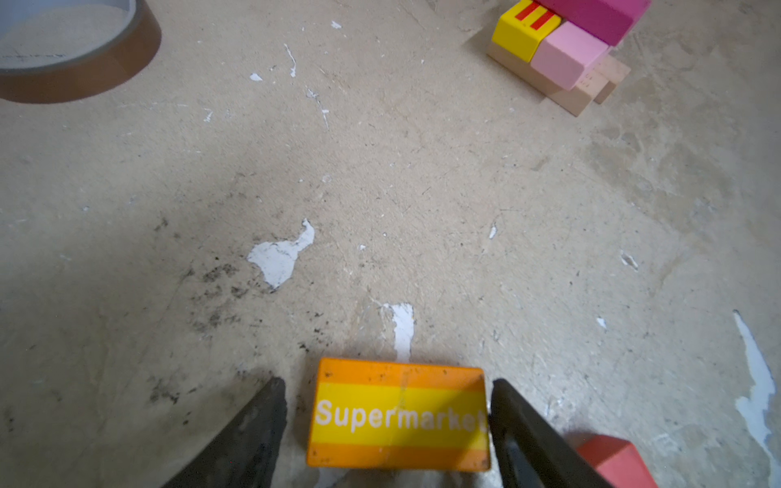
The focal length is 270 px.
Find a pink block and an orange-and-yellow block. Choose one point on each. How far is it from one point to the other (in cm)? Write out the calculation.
Pink block: at (570, 51), depth ≈ 15.5 cm
Orange-and-yellow block: at (397, 415), depth ≈ 8.6 cm
Gap in the image plane ≈ 18.2 cm
Depth gap = 15.5 − 8.6 = 6.9 cm
Distance = √(gap in the image plane² + depth gap²) = √(18.2² + 6.9²) = 19.5 cm
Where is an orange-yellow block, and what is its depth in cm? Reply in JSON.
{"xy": [527, 22], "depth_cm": 16.4}
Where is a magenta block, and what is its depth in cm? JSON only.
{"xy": [608, 19], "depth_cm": 15.5}
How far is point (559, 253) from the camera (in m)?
0.14
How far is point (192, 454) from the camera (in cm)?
9.0
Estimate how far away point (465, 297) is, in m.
0.12
